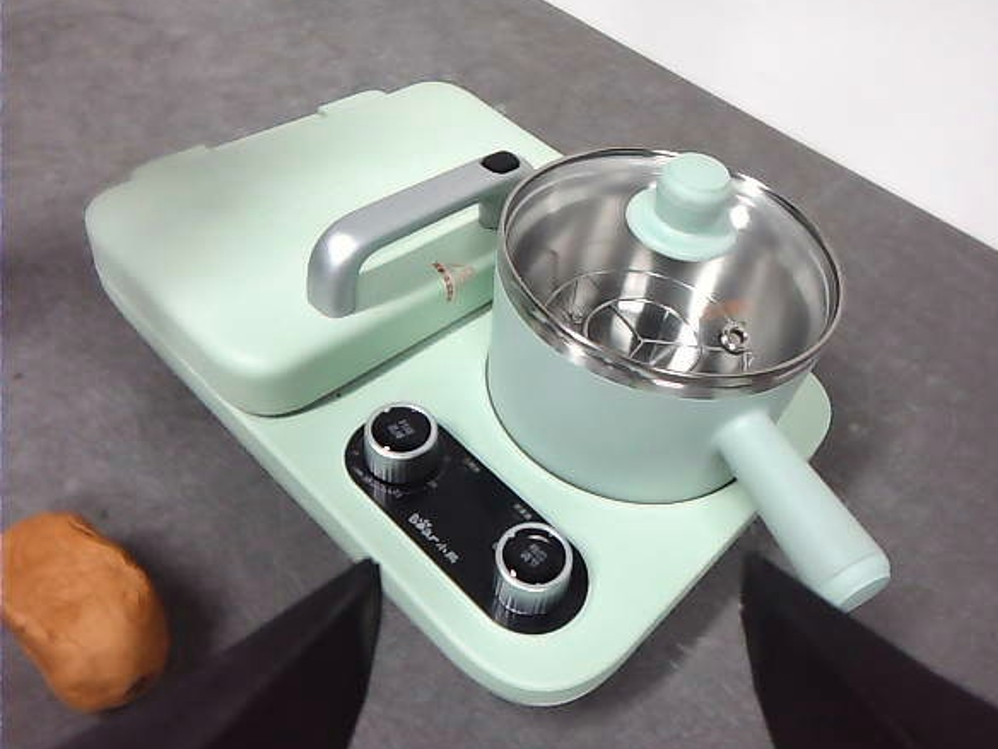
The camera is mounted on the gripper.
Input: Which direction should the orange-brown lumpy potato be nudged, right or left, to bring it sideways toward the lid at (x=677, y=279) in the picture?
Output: right
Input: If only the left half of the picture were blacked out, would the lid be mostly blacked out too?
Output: no
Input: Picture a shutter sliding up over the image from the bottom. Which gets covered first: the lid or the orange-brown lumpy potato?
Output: the orange-brown lumpy potato
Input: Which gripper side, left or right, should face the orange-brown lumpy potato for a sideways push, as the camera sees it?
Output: left
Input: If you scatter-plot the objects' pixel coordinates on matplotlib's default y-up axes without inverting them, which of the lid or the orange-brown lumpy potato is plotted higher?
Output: the orange-brown lumpy potato
